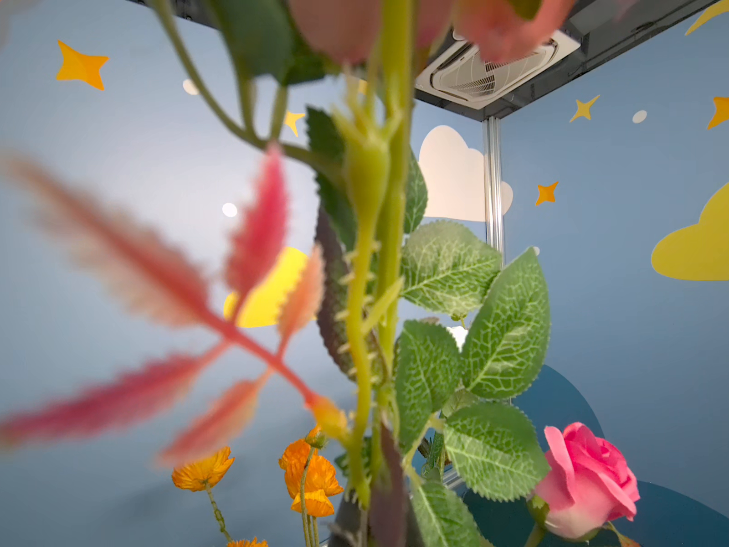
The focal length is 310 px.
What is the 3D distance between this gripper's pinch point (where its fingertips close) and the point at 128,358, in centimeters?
46.4

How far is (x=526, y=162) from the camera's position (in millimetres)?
773

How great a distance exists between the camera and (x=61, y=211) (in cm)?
39.7

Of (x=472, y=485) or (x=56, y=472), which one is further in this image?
(x=56, y=472)

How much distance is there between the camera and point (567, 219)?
0.698 metres

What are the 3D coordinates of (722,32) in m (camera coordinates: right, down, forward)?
(0.565, -0.356, 0.500)

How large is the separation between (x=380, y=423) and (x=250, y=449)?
51.4 centimetres

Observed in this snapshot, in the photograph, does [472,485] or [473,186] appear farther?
[473,186]

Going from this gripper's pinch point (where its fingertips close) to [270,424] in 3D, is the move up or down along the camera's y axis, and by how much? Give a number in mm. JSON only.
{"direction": "down", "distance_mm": 185}

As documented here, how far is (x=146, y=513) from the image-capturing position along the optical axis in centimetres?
42.0

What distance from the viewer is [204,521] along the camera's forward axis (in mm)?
455

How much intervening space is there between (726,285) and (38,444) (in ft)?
3.391

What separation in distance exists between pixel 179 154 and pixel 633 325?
0.865 meters

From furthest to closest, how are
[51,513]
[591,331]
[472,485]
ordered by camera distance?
[591,331] > [51,513] > [472,485]

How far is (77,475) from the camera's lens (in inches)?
15.17

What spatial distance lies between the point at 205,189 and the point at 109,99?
5.69 inches

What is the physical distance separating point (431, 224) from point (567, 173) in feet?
2.495

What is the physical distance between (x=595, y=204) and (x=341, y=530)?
0.792 m

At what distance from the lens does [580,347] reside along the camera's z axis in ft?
2.237

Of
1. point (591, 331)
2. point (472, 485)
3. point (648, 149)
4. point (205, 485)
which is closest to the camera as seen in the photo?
point (472, 485)

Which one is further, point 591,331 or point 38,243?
point 591,331

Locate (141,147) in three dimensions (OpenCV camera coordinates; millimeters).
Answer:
(-307, -161, 442)

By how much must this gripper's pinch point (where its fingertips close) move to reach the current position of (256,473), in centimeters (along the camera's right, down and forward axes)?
(-18.3, 25.7, 40.5)

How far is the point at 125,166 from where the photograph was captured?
1.418ft

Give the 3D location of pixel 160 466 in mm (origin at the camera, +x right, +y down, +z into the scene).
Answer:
(-295, 261, 430)

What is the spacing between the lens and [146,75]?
450 millimetres

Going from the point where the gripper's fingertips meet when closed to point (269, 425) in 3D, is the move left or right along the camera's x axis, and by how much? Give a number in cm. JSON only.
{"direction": "left", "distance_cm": 16.4}
